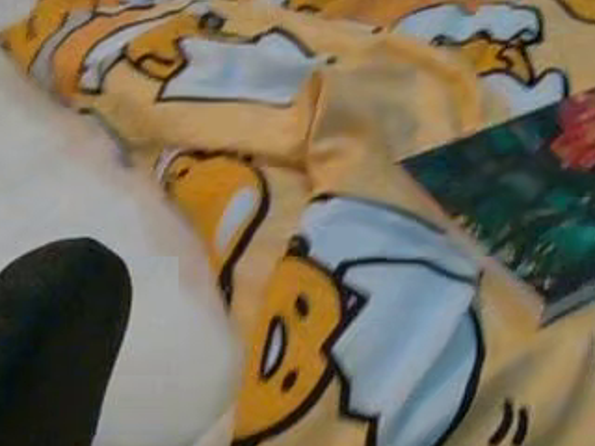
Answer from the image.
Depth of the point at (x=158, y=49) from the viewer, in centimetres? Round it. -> Somewhere near 57 cm.
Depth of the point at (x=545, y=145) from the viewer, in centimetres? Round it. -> Somewhere near 47 cm.
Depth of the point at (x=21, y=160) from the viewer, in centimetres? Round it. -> Somewhere near 65 cm.
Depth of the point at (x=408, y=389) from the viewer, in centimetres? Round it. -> Somewhere near 35 cm.
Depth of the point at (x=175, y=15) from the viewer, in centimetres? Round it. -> Somewhere near 63 cm.
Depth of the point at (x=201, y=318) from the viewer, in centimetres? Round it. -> Somewhere near 44 cm.
